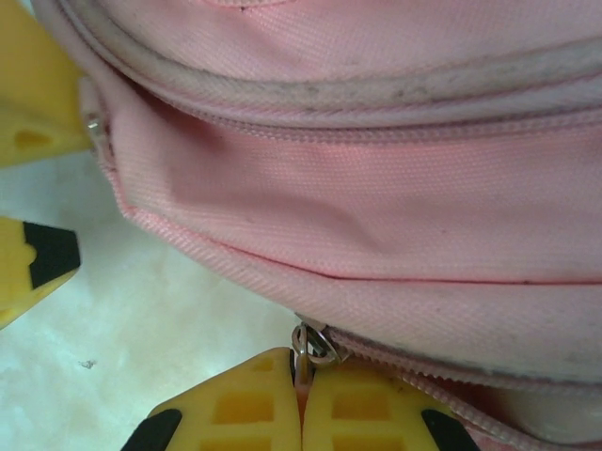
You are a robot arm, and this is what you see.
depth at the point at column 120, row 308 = 16.5 cm.
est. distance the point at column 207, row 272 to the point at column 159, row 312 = 2.8 cm.
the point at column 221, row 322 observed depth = 15.5 cm.
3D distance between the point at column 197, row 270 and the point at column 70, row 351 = 7.0 cm.
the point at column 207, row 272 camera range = 16.0 cm.
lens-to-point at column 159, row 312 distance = 16.1 cm.
